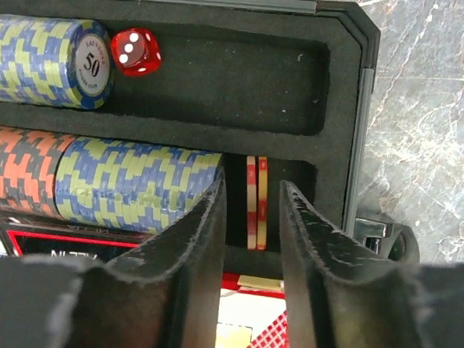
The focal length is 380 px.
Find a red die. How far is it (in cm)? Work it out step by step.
Position in the image: (136, 51)
Opposite edges: (130, 28), (141, 75)
Span in the image = √((141 - 130)² + (75 - 28)²) = 48 px
Actual span ≈ 2.2 cm
Depth = focal length · actual span / span in the image = 380 · 2.2 / 48 = 17.4 cm
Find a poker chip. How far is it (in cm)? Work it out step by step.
Position in the image: (13, 59)
Opposite edges: (16, 102), (22, 16)
Span in the image = √((22 - 16)² + (102 - 16)²) = 86 px
Actual span ≈ 3.7 cm
Depth = focal length · actual span / span in the image = 380 · 3.7 / 86 = 16.3 cm
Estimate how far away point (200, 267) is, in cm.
8.3
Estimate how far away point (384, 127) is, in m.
0.21
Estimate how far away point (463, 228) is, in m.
0.21
